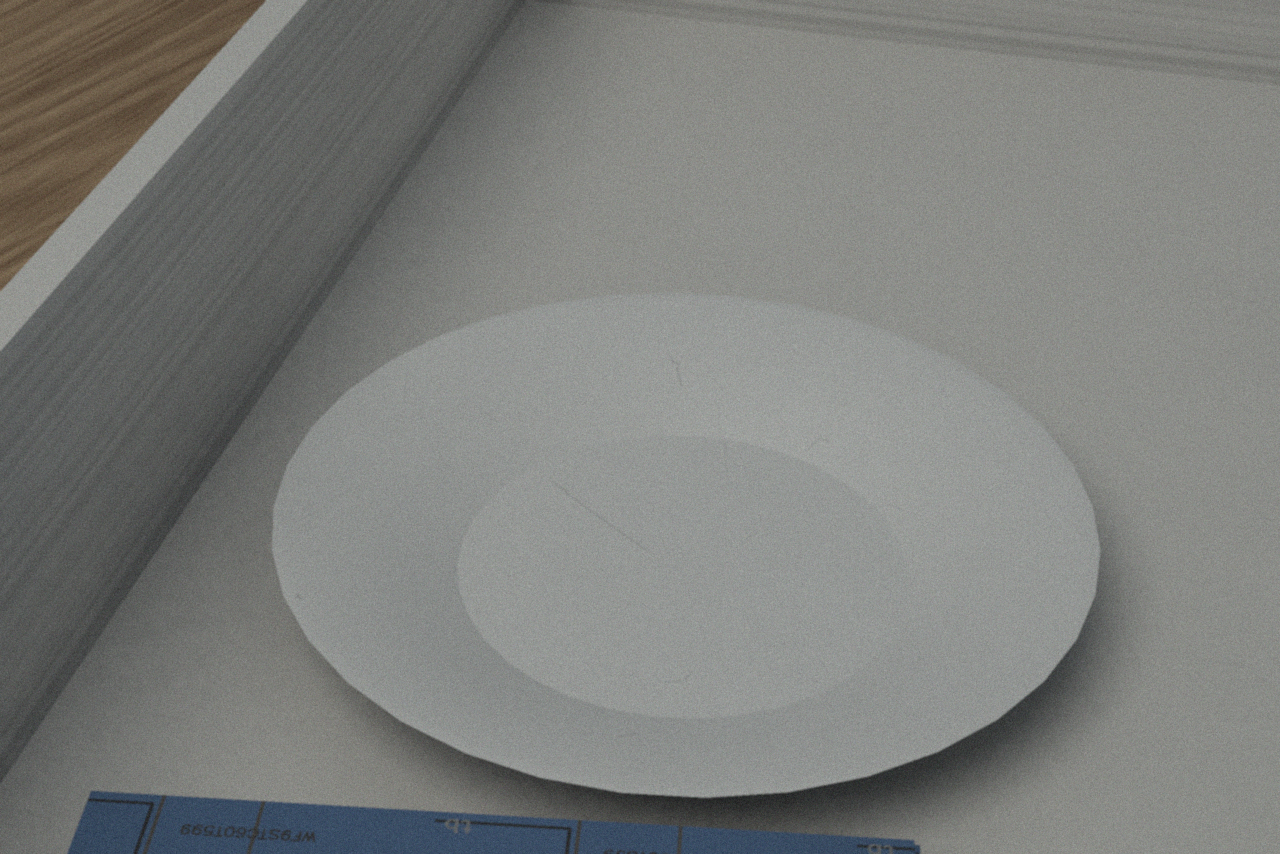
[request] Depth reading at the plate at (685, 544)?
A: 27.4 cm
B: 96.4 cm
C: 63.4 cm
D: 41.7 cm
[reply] D
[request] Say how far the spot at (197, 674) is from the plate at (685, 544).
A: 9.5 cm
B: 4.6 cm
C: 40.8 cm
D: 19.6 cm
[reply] A
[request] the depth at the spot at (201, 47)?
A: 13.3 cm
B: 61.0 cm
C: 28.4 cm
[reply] B
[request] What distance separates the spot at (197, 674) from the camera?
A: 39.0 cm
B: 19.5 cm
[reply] A
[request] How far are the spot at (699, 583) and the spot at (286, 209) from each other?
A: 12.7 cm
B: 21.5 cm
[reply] A
